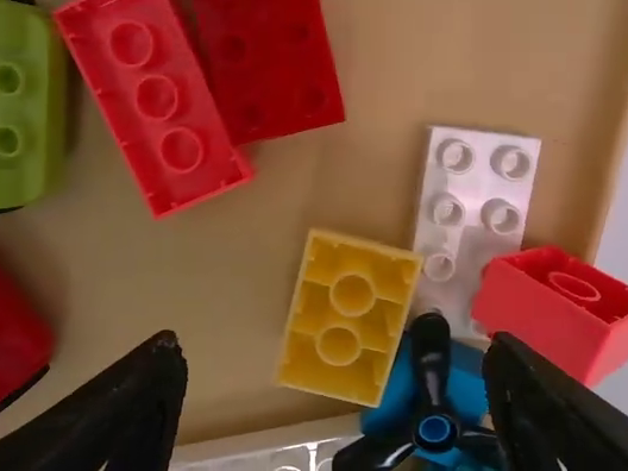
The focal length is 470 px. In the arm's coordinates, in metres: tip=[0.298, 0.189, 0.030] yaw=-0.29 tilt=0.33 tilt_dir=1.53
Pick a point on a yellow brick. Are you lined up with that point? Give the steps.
Yellow brick: at (356, 286)
Where the gripper would land: (343, 292)
Error right in the image ≈ 0.004 m
Error up in the image ≈ 0.001 m
Image right, in the arm's axes = (cos(yaw), sin(yaw)) = (cos(-0.29), sin(-0.29)) = (0.958, -0.286)
Image up, in the arm's axes = (-sin(yaw), cos(yaw)) = (0.286, 0.958)
Move = error right · image right + error up · image up = 0.004 · (0.958, -0.286) + 0.001 · (0.286, 0.958) = (0.004, 0.000) m
New position = tip + move = (0.298, 0.189) + (0.004, 0.000) = (0.302, 0.189) m
Distance to move = √(0.004² + 0.000²) = 0.004 m
Lined up (within 0.02 m)? 0.004 < 0.02, so yes
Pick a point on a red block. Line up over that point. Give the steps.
Red block: at (270, 71)
Where the gripper would land: (343, 292)
Error right in the image ≈ -0.018 m
Error up in the image ≈ 0.061 m
Image right, in the arm's axes = (cos(yaw), sin(yaw)) = (cos(-0.29), sin(-0.29)) = (0.958, -0.286)
Image up, in the arm's axes = (-sin(yaw), cos(yaw)) = (0.286, 0.958)
Move = error right · image right + error up · image up = -0.018 · (0.958, -0.286) + 0.061 · (0.286, 0.958) = (0.000, 0.064) m
New position = tip + move = (0.298, 0.189) + (0.000, 0.064) = (0.298, 0.253) m
Distance to move = √(0.000² + 0.064²) = 0.064 m
Already lined up (within 0.02 m)? 0.064 ≥ 0.02, so no
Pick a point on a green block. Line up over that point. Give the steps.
Green block: at (1, 48)
Where the gripper would land: (343, 292)
Error right in the image ≈ -0.091 m
Error up in the image ≈ 0.069 m
Image right, in the arm's axes = (cos(yaw), sin(yaw)) = (cos(-0.29), sin(-0.29)) = (0.958, -0.286)
Image up, in the arm's axes = (-sin(yaw), cos(yaw)) = (0.286, 0.958)
Move = error right · image right + error up · image up = -0.091 · (0.958, -0.286) + 0.069 · (0.286, 0.958) = (-0.067, 0.092) m
New position = tip + move = (0.298, 0.189) + (-0.067, 0.092) = (0.231, 0.281) m
Distance to move = √((-0.067)² + 0.092²) = 0.114 m
Already lined up (within 0.02 m)? 0.114 ≥ 0.02, so no
